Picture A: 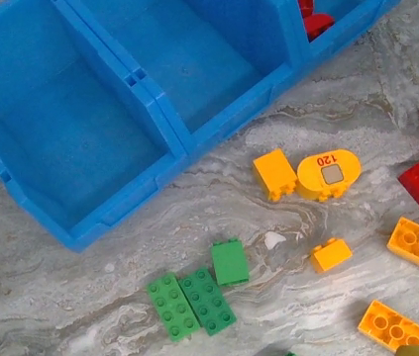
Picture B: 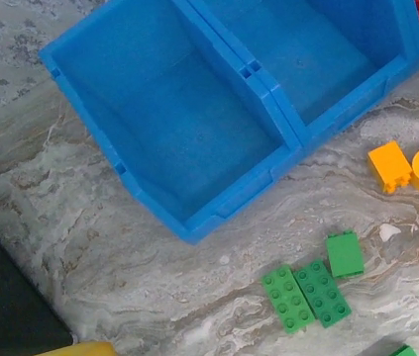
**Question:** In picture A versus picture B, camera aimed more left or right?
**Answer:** right

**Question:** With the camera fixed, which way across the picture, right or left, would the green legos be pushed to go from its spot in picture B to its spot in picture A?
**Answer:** left

